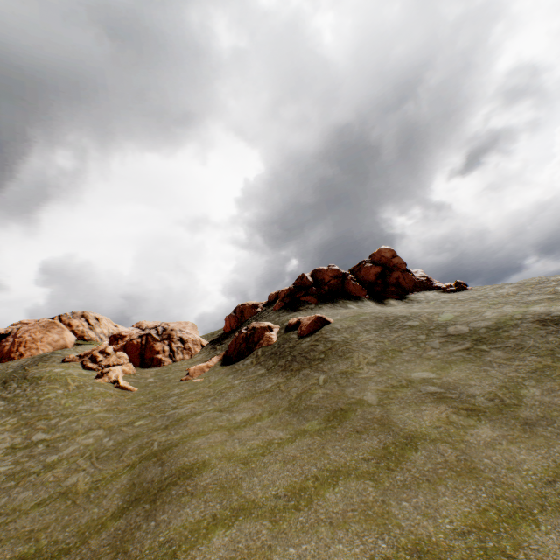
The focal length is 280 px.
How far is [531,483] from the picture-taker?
7.01 meters

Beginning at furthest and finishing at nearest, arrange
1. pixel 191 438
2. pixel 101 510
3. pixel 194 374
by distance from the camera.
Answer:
1. pixel 194 374
2. pixel 191 438
3. pixel 101 510

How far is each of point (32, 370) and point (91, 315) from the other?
4030 cm

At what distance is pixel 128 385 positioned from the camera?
2584 cm

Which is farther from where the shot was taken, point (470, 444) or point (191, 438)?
point (191, 438)

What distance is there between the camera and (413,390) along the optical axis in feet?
41.6

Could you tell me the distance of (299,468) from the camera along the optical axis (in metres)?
8.99

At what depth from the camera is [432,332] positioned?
18.7 metres

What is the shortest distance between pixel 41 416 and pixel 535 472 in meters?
25.9

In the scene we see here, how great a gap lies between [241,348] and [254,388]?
29.9ft

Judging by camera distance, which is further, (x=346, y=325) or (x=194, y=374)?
(x=194, y=374)

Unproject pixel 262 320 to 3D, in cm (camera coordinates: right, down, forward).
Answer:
(-209, 498, 3428)

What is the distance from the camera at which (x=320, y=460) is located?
9.23 metres

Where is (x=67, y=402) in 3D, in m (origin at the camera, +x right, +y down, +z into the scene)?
(-15.85, 9.19, 20.92)

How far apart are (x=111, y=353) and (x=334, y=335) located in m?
24.5

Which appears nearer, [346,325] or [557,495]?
[557,495]

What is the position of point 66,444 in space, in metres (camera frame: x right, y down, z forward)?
(-11.63, 9.01, 15.29)

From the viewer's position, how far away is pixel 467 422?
9.98m

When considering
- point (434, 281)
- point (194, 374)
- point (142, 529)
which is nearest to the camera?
point (142, 529)

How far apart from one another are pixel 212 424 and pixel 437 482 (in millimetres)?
10120

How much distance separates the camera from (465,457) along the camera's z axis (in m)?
8.25

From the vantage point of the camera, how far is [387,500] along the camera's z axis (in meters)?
7.15

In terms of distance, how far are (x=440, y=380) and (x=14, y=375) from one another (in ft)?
110
